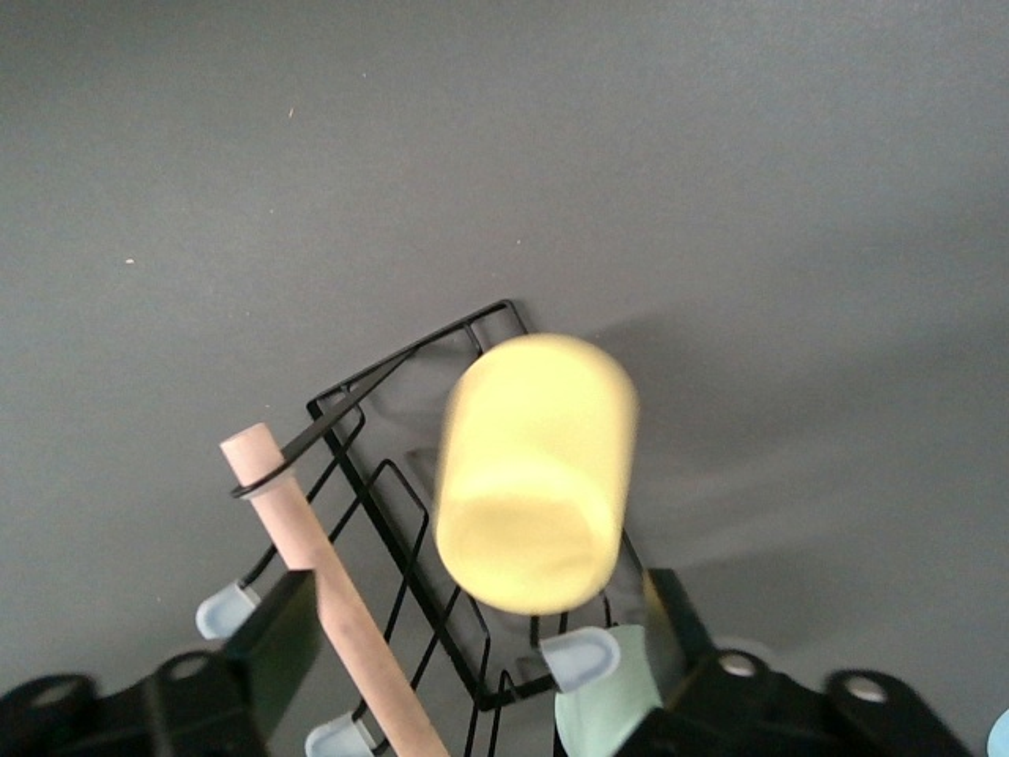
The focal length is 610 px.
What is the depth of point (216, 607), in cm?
21.3
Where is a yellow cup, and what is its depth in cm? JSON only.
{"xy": [536, 473], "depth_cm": 17.6}
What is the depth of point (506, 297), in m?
0.333
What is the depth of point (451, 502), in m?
0.185
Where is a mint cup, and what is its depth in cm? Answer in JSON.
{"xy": [607, 705], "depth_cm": 28.3}
